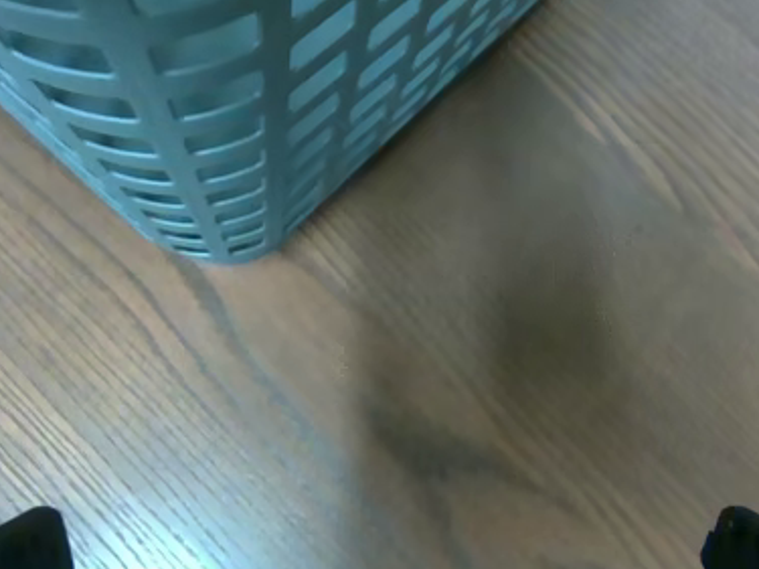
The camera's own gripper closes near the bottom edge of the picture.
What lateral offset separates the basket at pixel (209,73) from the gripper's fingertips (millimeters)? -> My estimate is 44 millimeters to the left.
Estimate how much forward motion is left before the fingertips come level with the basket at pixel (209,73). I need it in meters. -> The basket at pixel (209,73) is 0.11 meters ahead.
